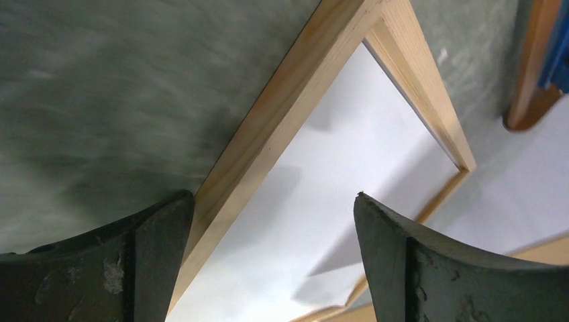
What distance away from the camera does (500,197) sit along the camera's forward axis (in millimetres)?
850

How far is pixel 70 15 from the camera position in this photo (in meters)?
0.08

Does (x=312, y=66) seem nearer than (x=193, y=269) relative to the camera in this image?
Yes

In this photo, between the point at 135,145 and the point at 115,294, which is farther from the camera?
the point at 135,145

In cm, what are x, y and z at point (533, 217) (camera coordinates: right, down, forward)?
(69.5, 15.3, 79.7)

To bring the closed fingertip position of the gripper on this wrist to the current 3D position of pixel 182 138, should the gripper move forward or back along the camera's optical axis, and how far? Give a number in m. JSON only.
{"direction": "back", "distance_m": 0.020}

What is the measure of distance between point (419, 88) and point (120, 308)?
0.687 ft

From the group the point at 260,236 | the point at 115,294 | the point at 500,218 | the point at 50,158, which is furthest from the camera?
the point at 500,218

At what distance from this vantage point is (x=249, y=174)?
0.453ft

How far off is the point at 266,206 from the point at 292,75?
0.10m

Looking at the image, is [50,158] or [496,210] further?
[496,210]

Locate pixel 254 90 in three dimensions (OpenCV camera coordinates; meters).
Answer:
(-0.014, -0.034, 0.136)

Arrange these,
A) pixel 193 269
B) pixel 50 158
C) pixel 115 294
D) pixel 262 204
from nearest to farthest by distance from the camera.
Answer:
pixel 115 294 < pixel 50 158 < pixel 193 269 < pixel 262 204

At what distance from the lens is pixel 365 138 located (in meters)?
0.22

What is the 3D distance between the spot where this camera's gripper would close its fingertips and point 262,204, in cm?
4.2

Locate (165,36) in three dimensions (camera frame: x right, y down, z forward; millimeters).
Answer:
(-41, -44, 100)

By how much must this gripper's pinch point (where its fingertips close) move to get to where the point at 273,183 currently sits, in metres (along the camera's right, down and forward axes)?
(0.000, -0.004, 0.033)

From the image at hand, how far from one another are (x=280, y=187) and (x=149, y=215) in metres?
0.10

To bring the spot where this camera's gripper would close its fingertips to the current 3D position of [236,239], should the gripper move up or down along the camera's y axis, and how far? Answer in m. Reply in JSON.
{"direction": "down", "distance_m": 0.035}

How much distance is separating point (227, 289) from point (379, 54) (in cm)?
20.9

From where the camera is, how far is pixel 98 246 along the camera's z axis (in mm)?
75

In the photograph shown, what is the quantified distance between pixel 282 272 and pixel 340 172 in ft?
0.41

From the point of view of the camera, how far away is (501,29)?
9.98 inches

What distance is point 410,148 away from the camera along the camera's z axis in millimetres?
284

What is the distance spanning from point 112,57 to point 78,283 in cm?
6.9

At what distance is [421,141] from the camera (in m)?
0.29

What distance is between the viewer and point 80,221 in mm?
123
